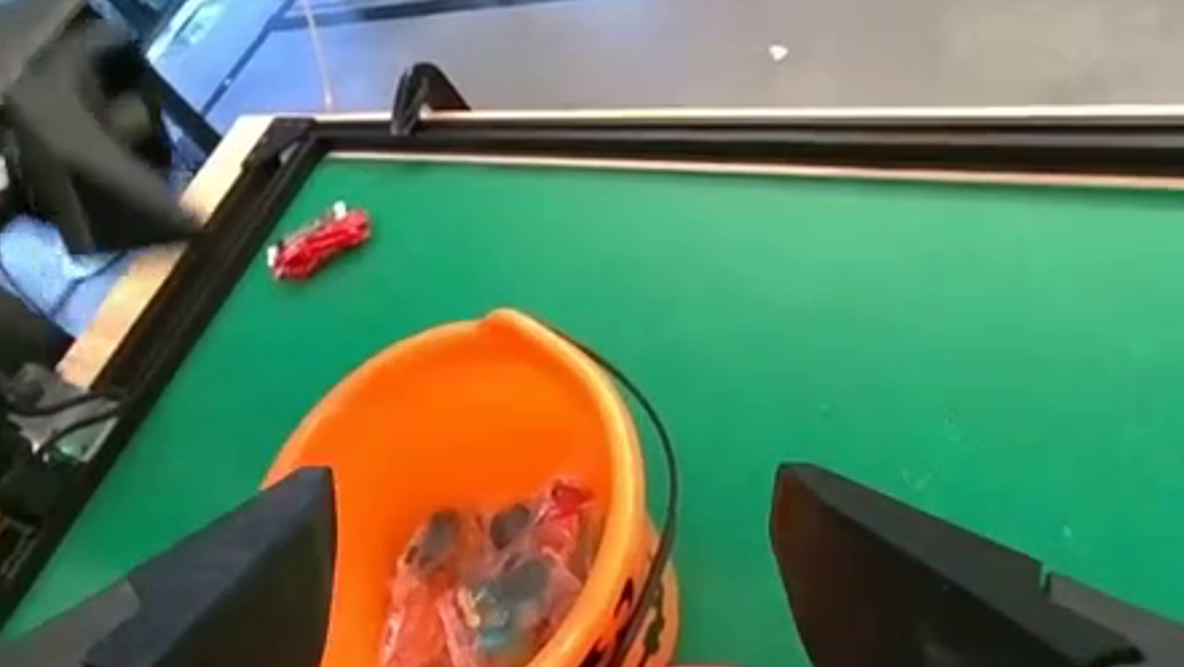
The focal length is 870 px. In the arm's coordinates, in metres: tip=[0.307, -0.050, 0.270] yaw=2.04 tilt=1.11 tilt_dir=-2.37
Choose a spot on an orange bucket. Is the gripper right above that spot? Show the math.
Orange bucket: at (472, 539)
Spot straight below the gripper: below the picture
Gap right in the picture ~ -0.138 m
Gap up in the picture ~ 0.113 m
Picture right, in the arm's axes = (cos(yaw), sin(yaw)) = (cos(2.04), sin(2.04)) = (-0.452, 0.892)
Picture up, in the arm's axes = (-sin(yaw), cos(yaw)) = (-0.892, -0.452)
Move = gap right * picture right + gap up * picture up = -0.138 * (-0.452, 0.892) + 0.113 * (-0.892, -0.452) = (-0.038, -0.174) m
New position = tip + move = (0.307, -0.050) + (-0.038, -0.174) = (0.269, -0.224) m
Length of the move = sqrt((-0.038)**2 + (-0.174)**2) = 0.178 m
Lined up (within 0.02 m)? 0.178 >= 0.02, so no
